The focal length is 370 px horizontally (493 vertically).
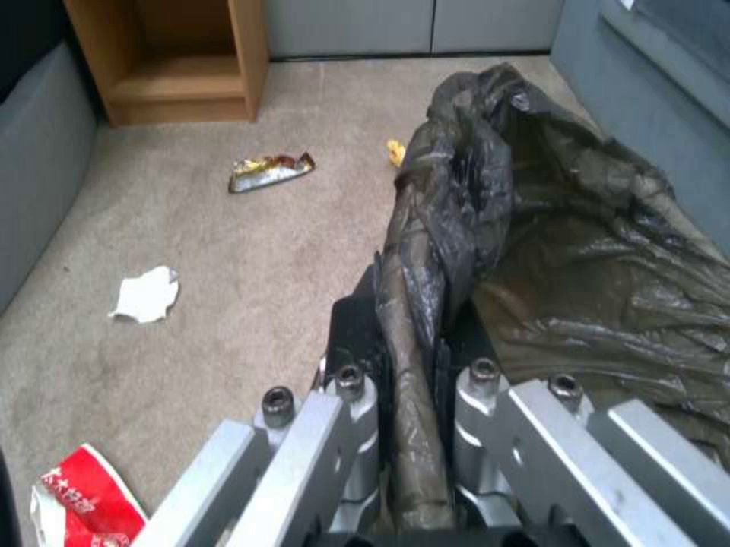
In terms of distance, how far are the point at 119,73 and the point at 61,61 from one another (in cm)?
19.0

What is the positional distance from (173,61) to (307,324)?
846 mm

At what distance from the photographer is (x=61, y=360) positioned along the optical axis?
2.005 feet

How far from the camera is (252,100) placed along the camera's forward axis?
102.6 cm

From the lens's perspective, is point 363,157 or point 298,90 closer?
point 363,157

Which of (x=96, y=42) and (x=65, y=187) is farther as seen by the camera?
(x=96, y=42)

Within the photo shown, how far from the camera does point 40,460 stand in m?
0.52

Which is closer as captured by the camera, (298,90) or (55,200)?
(55,200)

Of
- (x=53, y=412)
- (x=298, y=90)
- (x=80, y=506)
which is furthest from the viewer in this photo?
(x=298, y=90)

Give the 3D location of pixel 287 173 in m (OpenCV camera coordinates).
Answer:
(-0.183, -0.189, 0.883)

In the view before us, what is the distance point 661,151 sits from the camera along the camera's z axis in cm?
78.9

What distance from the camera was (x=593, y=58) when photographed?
102.8 centimetres

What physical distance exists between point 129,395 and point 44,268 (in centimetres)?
33.3

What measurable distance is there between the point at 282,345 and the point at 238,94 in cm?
62.5

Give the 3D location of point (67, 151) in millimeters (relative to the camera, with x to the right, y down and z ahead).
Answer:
(-662, -215, 820)

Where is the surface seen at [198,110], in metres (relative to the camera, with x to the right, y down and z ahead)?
(-0.460, -0.352, 1.024)

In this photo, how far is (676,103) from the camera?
0.75m

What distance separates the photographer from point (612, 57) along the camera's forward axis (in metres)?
0.94

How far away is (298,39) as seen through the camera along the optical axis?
1220mm

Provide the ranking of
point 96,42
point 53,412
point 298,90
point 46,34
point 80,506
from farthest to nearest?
point 298,90 → point 96,42 → point 46,34 → point 53,412 → point 80,506

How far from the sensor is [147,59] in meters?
1.10

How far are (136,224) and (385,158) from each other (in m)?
0.58

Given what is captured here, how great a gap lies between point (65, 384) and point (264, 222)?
404mm
